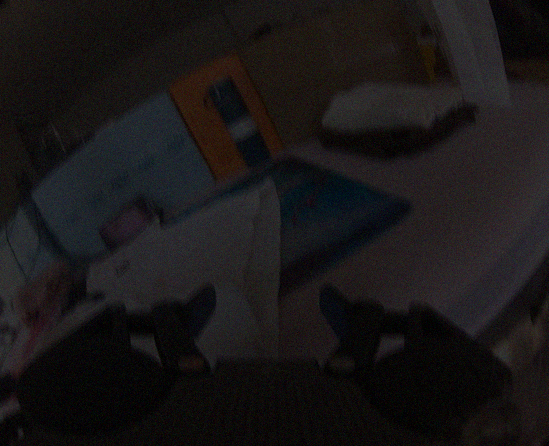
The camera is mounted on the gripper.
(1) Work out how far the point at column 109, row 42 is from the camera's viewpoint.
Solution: Roughly 224.7 centimeters.
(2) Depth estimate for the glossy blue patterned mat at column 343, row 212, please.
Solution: Depth: 26.0 centimeters.
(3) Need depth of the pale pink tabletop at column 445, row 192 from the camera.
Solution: Around 20.4 centimeters.
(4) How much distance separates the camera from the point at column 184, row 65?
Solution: 342.8 centimeters, roughly.
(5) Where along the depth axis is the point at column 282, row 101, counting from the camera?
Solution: It's roughly 55.6 centimeters from the lens.
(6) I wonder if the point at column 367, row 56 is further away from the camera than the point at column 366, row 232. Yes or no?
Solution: Yes
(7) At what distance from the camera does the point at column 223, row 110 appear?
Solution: Its depth is about 53.5 centimeters.
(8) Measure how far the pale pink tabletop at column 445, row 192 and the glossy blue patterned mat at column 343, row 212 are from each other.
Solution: It comes to 11.2 centimeters.
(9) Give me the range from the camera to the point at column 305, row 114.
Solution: The point at column 305, row 114 sits about 56.6 centimeters away.
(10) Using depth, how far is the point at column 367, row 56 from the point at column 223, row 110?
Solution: My estimate is 36.2 centimeters.
